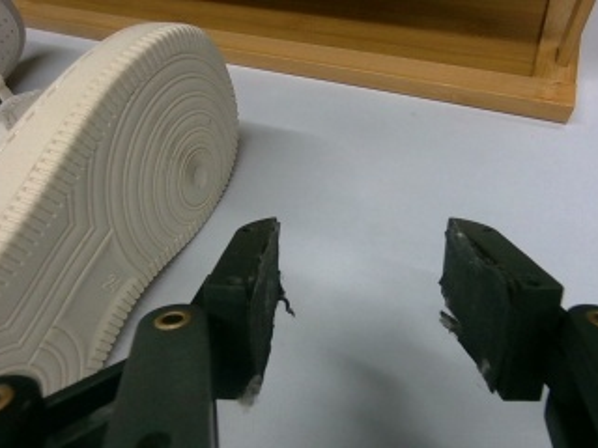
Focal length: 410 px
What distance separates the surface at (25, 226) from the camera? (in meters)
The z-distance from the camera to the surface at (25, 226) is 0.10 meters.
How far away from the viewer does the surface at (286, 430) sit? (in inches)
The camera sees the surface at (286, 430) at a depth of 5 inches.
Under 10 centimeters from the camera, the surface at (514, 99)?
Nope.
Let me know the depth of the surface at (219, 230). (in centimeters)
Seen from the camera, the surface at (219, 230) lies at a depth of 17 centimeters.
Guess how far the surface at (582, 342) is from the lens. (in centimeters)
The surface at (582, 342) is at a depth of 6 centimeters.
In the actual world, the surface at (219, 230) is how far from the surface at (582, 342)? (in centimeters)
The surface at (219, 230) and the surface at (582, 342) sit about 14 centimeters from each other.
